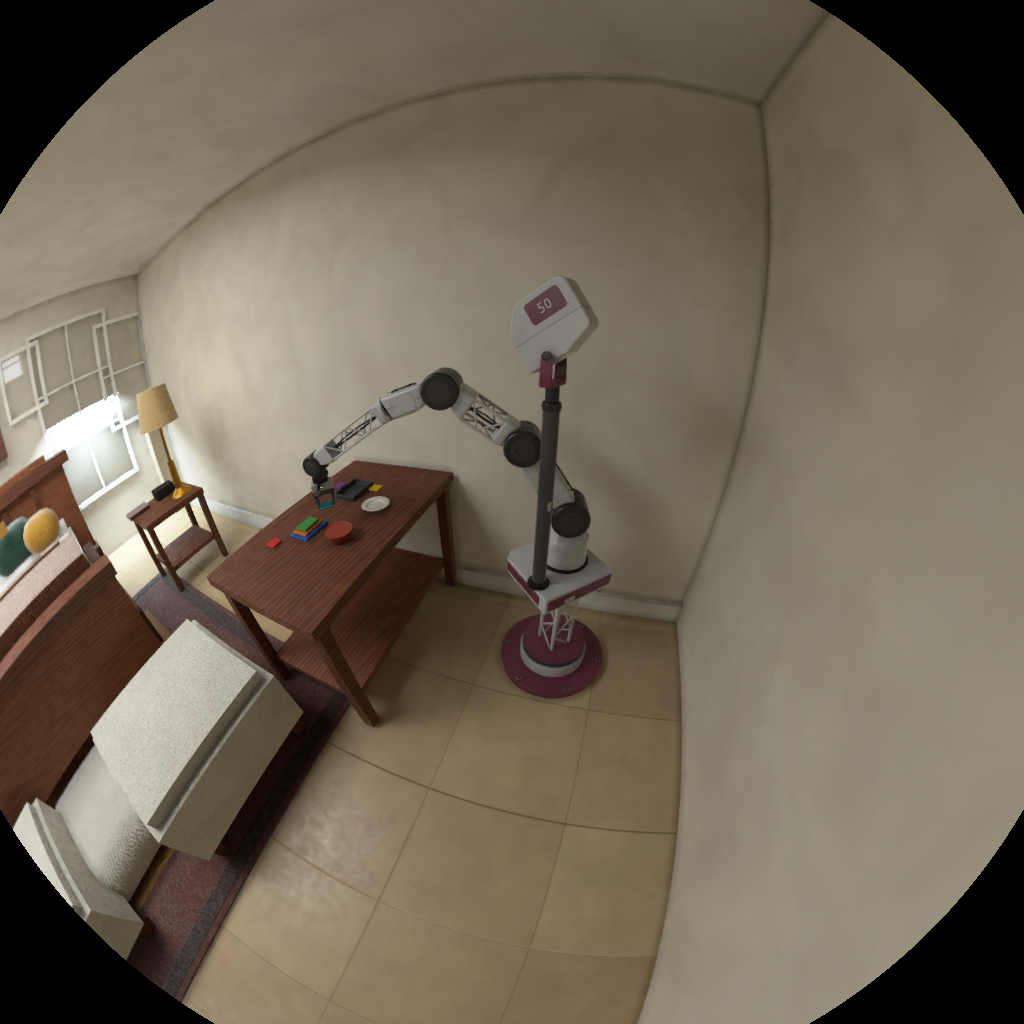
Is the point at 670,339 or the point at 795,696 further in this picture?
the point at 670,339

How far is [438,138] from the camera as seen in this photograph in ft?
3.285

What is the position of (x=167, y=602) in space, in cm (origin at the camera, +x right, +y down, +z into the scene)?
(-274.7, 72.2, 183.2)

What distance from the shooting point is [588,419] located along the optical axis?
160.6 centimetres

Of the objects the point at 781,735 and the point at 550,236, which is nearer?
the point at 781,735

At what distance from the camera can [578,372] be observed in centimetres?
150.5

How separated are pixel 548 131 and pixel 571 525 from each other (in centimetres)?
176.3

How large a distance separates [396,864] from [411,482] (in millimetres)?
1842

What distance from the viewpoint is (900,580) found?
1.297 feet

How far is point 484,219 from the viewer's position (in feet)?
4.001

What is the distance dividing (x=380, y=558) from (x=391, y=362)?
1.046 meters

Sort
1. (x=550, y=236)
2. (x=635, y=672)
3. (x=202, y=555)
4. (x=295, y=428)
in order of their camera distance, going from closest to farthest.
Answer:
(x=550, y=236) → (x=635, y=672) → (x=295, y=428) → (x=202, y=555)

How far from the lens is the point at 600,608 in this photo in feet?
7.006

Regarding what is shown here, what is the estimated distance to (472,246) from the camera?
4.272ft

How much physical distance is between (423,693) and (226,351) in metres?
2.799

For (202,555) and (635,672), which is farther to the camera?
(202,555)

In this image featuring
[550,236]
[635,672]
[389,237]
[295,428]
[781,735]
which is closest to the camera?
[781,735]

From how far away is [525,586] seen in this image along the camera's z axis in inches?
55.47

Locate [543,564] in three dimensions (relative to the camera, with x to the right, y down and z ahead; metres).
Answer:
(0.115, 0.192, 1.289)

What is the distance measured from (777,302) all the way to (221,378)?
359.9 cm

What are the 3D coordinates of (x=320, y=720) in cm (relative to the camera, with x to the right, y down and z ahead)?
(-95.0, 103.4, 138.2)

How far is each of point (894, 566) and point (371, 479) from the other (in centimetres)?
215.7

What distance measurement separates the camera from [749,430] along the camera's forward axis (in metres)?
1.323
